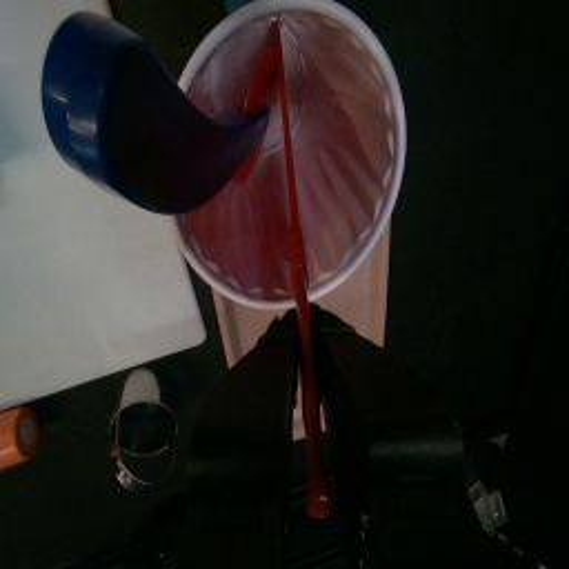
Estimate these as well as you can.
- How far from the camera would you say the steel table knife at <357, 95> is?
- The camera can't see the steel table knife from here.
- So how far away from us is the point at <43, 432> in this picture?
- Around 33.0 centimetres.
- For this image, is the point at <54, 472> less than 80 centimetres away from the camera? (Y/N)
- Y
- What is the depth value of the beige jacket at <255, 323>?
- I can't tell, because I don't see any beige jacket.
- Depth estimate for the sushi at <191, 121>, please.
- I can't spot any sushi.
